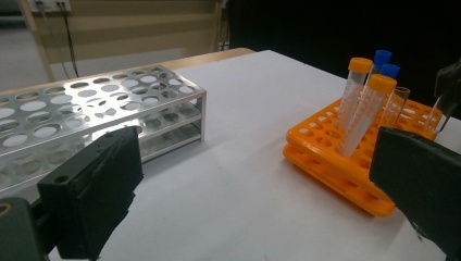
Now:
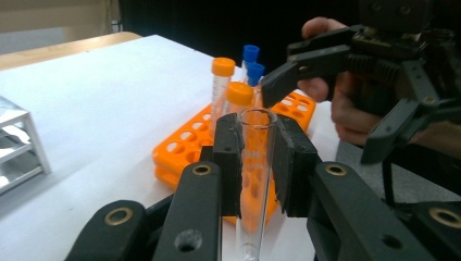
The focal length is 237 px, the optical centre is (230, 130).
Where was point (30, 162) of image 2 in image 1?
[193, 130]
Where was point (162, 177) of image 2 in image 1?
[290, 156]
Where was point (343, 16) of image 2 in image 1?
out of view
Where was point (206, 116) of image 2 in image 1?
[328, 113]
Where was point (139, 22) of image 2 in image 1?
[244, 43]
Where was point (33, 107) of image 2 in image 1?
hidden
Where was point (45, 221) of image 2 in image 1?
[204, 171]
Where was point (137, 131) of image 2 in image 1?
[262, 122]
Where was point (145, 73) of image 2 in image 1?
[263, 79]
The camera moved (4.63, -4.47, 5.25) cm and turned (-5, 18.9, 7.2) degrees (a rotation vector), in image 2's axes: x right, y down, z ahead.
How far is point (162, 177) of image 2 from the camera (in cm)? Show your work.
Match in image 1: (290, 156)
Lens distortion: small
With the camera's turn undone = (290, 156) rotated by (5, -18.9, -7.2) degrees = (212, 132)
Disparity in x = 212 - 162 = 50 px
Pixels from centre = 212 - 230 = -18 px
Depth = (focal length * move right - pixels from centre * move ahead) / disparity = (237 * 4.63 - (-18) * 5.25) / 50 = (1097.31 - (-94.5)) / 50 = 1191.81 / 50 = 23.8 cm
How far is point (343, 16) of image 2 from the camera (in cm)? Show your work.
Match in image 1: out of view, so can't triangulate
Depth by eye: about 90.8 cm
